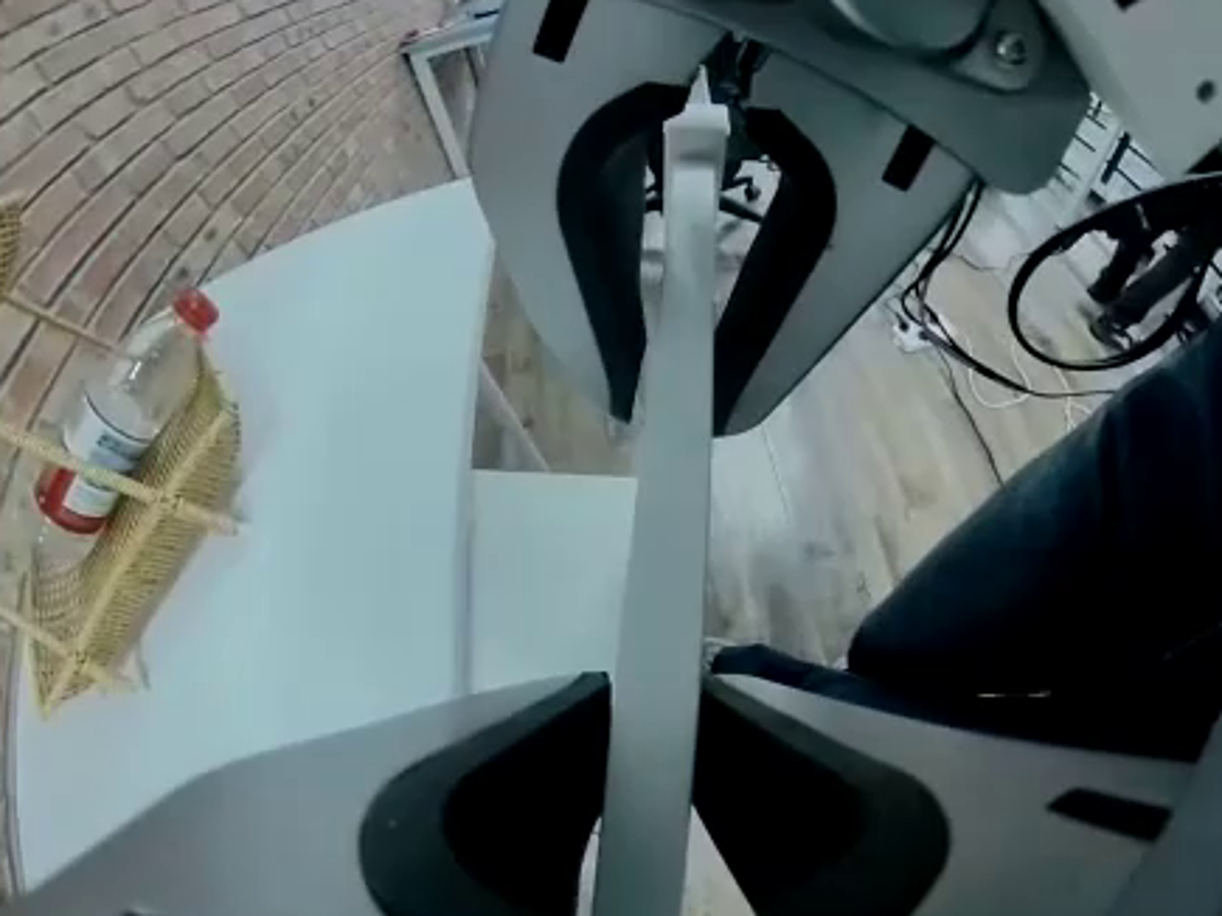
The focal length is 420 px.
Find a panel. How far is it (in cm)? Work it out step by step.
Pixel: (661, 580)
Edge pixels: (627, 581), (703, 587)
Size in pixels = √((703 - 627)² + (587 - 581)²) = 76 px
Physical size ≈ 1.7 cm
Distance from the camera = focal length × physical size / size in pixels = 420 × 1.7 / 76 = 9.4 cm
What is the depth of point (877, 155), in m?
0.062
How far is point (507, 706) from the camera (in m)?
0.078
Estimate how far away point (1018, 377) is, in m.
1.067
